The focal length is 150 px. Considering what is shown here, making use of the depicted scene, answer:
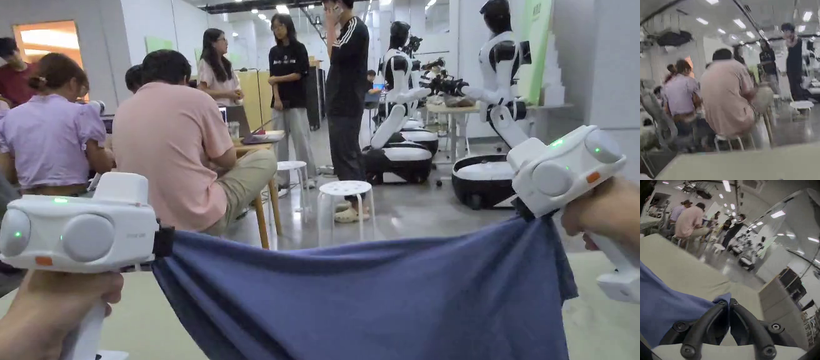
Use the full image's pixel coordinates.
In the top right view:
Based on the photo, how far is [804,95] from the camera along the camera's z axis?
2.249m

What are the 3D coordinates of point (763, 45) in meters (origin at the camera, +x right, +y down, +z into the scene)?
(0.741, -1.082, 3.449)

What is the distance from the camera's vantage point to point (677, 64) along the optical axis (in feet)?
5.642

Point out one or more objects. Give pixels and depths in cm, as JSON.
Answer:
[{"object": "table", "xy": [715, 174], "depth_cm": 71.0}]

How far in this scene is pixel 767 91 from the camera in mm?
1398

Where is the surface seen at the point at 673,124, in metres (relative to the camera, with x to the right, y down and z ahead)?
(-0.567, 0.301, 1.394)

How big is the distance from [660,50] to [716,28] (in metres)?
2.785

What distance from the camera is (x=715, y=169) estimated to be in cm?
76.9

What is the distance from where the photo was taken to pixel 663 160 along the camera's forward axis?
175.3 cm

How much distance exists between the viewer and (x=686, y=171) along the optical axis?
2.672ft

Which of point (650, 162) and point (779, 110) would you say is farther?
point (779, 110)

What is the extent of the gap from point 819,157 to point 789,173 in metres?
0.195

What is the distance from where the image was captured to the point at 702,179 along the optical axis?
0.696m

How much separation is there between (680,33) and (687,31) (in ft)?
2.579

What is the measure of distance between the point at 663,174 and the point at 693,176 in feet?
0.854

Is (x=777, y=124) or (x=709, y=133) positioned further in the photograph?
(x=777, y=124)

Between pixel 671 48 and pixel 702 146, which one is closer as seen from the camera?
pixel 702 146

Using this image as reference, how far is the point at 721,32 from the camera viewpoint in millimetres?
7181
